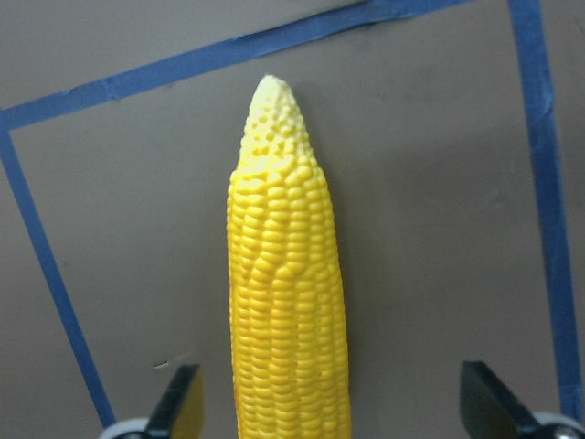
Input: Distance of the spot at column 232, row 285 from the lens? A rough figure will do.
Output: 0.17 m.
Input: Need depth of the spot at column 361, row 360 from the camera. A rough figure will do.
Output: 0.20 m.
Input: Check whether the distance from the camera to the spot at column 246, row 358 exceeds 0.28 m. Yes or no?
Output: No.
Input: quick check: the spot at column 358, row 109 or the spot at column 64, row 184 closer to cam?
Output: The spot at column 358, row 109.
